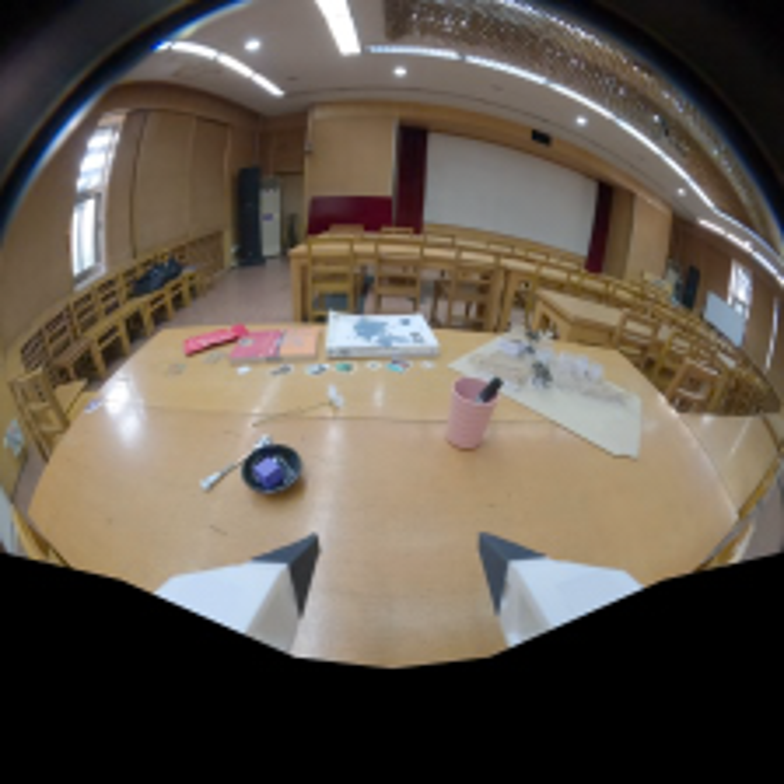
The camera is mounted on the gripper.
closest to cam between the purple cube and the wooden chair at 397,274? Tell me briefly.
The purple cube is nearer the lens.
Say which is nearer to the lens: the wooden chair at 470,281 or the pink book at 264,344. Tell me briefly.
Closer: the pink book
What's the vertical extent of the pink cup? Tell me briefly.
It stands 9.9 centimetres high.
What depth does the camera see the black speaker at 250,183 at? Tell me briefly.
Somewhere near 442.0 centimetres.
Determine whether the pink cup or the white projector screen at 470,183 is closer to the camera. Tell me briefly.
That would be the pink cup.
